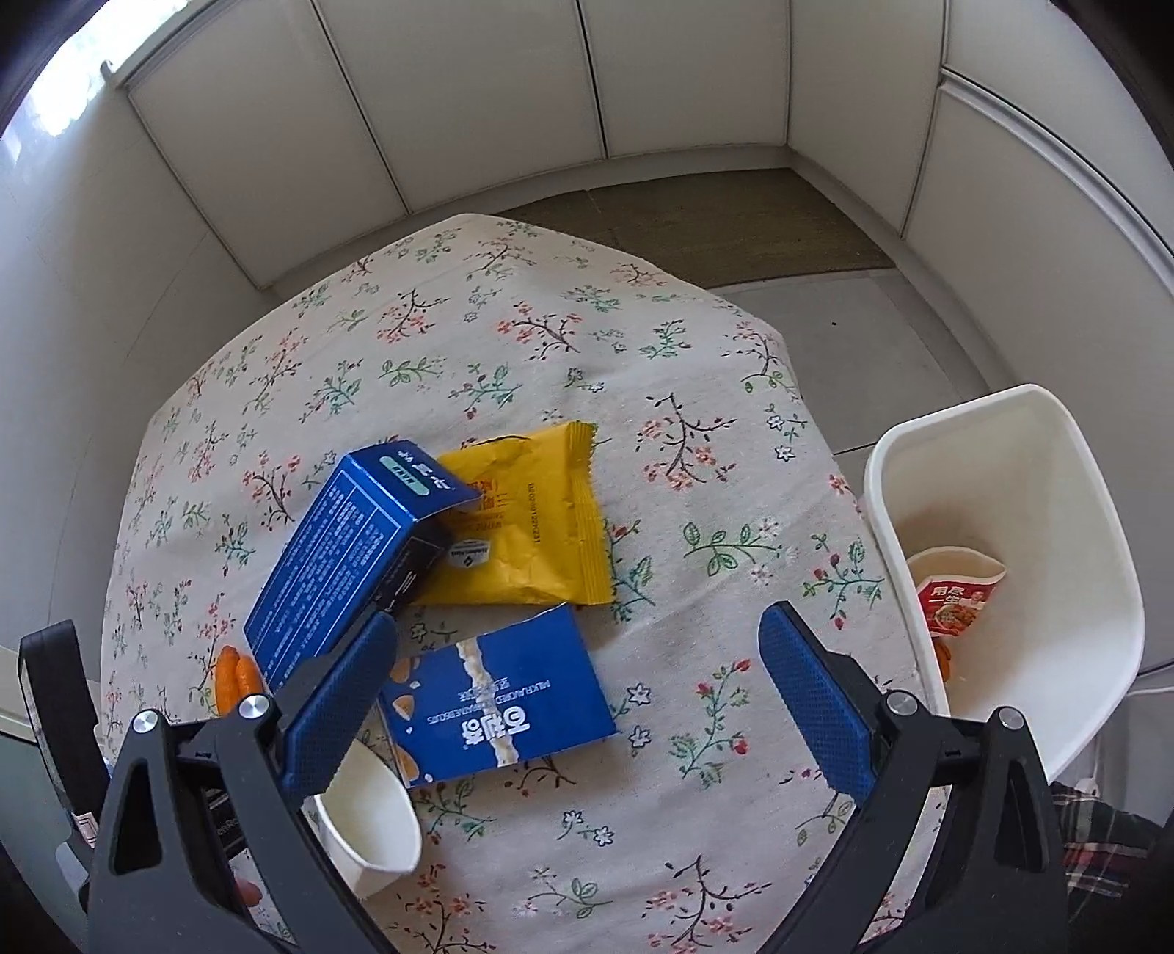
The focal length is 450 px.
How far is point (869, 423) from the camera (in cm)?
47.2
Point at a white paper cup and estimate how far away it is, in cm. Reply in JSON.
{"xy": [381, 839], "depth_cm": 13.9}
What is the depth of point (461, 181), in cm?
70.0
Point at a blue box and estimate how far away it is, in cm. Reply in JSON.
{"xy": [368, 538], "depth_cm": 16.4}
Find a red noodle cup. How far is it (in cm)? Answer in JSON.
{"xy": [955, 581], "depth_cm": 27.2}
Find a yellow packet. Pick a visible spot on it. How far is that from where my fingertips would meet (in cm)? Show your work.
Where the fingertips would meet: pixel (580, 609), depth ≈ 12.9 cm
Yellow packet: pixel (532, 541), depth ≈ 18.6 cm
Forward = object depth - fingertip depth = 18.6 - 12.9 = 5.7 cm
Right of the fingertips ≈ -2.0 cm
Down from the fingertips ≈ -1.3 cm
Straight-line distance = √(forward² + right² + down²) = √(5.7² + (-2.0)² + (-1.3)²) = 6.2 cm
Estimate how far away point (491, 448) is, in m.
0.200
